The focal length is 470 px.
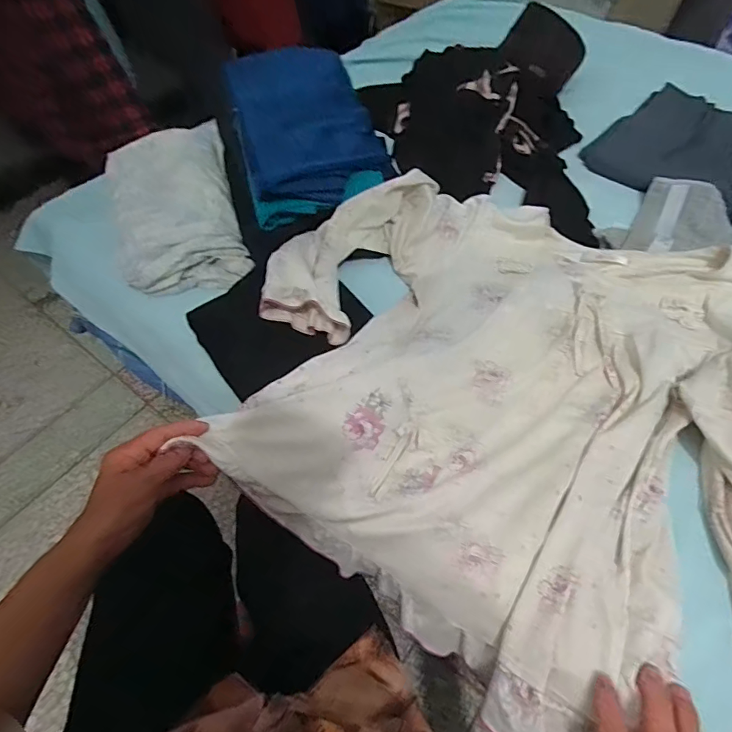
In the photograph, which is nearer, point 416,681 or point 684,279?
point 684,279

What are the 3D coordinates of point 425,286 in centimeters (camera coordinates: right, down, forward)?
(7.8, -10.4, 61.0)

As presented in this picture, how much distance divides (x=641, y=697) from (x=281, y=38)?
1825 mm

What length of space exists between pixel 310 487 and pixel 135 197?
580 mm

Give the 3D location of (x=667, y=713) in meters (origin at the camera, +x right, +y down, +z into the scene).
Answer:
(0.213, 0.246, 0.330)

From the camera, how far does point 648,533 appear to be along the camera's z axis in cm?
40.9

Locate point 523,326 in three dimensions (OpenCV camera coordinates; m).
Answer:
(0.188, -0.048, 0.555)

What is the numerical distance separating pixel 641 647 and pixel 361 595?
0.374 m

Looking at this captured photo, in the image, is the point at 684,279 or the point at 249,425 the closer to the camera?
the point at 249,425

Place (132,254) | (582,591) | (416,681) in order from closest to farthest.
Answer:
(582,591), (132,254), (416,681)

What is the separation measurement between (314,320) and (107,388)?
929mm

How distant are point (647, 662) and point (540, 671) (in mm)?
81

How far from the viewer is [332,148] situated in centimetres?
62.2

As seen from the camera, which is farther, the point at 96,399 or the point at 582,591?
the point at 96,399

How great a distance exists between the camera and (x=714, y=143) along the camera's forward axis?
2.451 feet

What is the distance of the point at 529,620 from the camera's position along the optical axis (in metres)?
0.387

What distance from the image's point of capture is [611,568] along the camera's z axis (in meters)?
0.398

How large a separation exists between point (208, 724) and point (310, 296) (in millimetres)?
382

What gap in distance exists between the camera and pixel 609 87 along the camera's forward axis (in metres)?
0.878

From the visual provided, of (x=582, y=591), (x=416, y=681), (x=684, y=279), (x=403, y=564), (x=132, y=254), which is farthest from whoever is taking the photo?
(x=416, y=681)

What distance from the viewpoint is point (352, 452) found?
45.2 centimetres

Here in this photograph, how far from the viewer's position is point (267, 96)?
2.174ft

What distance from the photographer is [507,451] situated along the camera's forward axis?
47.7 cm
